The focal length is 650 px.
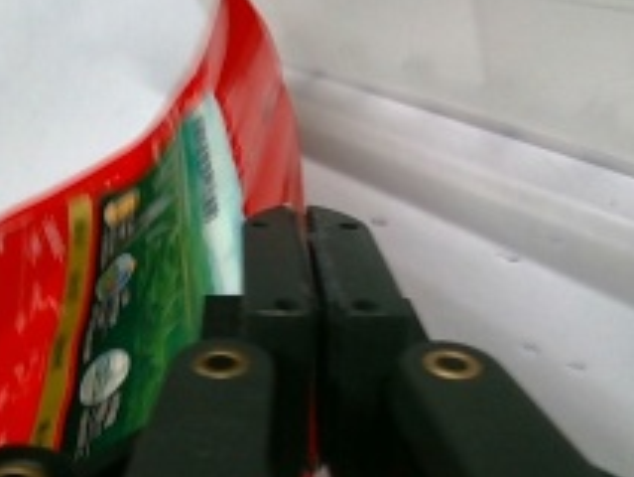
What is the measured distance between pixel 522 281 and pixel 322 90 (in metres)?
0.100

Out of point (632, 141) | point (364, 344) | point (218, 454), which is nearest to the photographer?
point (218, 454)

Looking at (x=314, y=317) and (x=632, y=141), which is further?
(x=632, y=141)

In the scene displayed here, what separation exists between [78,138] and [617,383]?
209 mm

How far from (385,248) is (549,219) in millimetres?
41

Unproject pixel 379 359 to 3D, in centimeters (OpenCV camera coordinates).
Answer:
(0.7, 1.4, 7.9)

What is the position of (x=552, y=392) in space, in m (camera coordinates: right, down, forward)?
(0.048, 0.032, 0.140)

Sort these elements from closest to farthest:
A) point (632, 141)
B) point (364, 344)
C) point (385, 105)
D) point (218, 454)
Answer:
point (218, 454)
point (364, 344)
point (632, 141)
point (385, 105)

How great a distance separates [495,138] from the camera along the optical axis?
0.187 m

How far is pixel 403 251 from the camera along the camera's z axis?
0.173m

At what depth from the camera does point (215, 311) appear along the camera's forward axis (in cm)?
9.1

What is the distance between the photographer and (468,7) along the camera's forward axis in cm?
15.1

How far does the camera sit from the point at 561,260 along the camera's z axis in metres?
0.158

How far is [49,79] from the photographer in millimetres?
296

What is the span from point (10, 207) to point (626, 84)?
21.1 cm

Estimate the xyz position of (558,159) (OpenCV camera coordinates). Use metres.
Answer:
(0.062, -0.020, 0.176)

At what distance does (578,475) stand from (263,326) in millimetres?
38

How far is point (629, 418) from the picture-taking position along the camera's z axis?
133mm

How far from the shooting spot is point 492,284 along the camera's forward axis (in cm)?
16.0

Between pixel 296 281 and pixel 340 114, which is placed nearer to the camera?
pixel 296 281

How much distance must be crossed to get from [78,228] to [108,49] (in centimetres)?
12.5

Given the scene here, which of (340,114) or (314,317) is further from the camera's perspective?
(340,114)

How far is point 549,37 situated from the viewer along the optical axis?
143 mm
